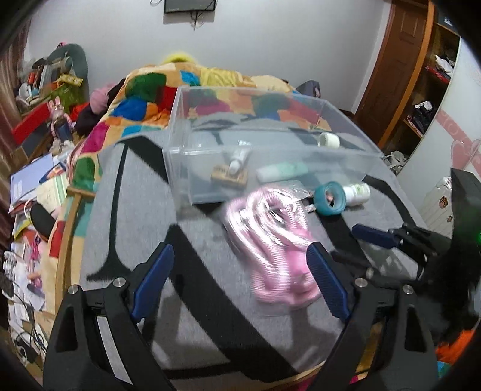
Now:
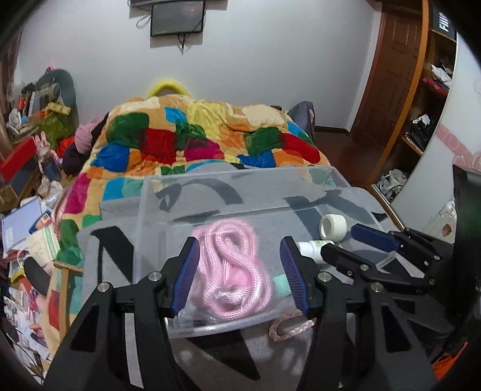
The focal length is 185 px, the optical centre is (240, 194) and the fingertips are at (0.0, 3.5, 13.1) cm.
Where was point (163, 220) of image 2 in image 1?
[187, 127]
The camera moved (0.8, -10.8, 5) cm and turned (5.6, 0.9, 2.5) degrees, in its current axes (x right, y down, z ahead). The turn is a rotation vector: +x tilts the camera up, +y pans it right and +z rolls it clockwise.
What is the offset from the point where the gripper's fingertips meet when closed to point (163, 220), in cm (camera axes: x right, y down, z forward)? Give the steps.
Same point in image 1: (187, 127)
Lens distortion: too large to triangulate
Depth by eye ≈ 22.2 cm
Right of the camera ≈ -9.8 cm
Down from the camera ≈ 3.3 cm
From the fingertips = (right, down, depth) - fingertips = (-9.8, 3.3, 22.2) - (0.0, 3.5, 13.1) = (-9.8, -0.2, 9.1) cm
Between the fingers? no
